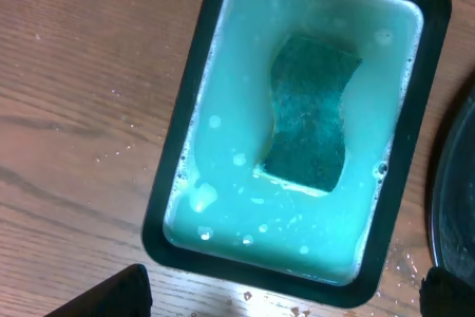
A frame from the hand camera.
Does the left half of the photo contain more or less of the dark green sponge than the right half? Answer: less
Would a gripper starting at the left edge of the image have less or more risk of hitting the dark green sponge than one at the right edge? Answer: less
